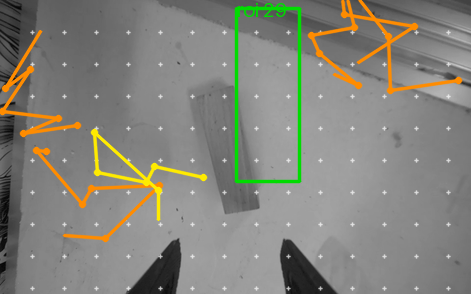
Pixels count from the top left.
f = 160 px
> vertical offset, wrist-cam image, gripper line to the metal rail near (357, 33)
Looks like 10.7 centimetres up.
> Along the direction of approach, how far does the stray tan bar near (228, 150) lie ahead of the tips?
About 3.5 centimetres along the axis.
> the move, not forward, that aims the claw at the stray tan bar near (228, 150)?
Jog 0.0 centimetres to the left and 4.2 centimetres up.
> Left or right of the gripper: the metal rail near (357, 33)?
Right, as far as I can tell.
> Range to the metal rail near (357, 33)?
The metal rail near (357, 33) sits about 11.4 centimetres away.
